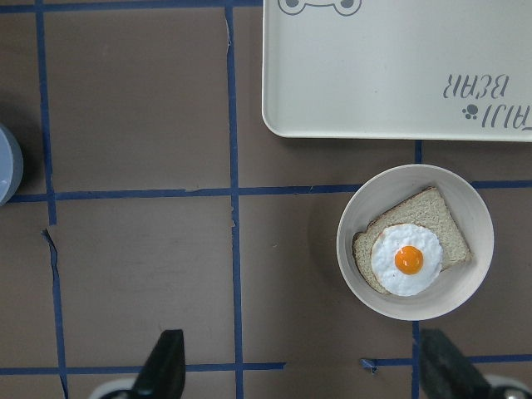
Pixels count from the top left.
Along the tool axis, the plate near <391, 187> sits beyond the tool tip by 34cm.
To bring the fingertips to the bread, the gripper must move 18cm to the right, 1cm up and 33cm forward.
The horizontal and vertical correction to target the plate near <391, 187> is 14cm to the right and 4cm up.
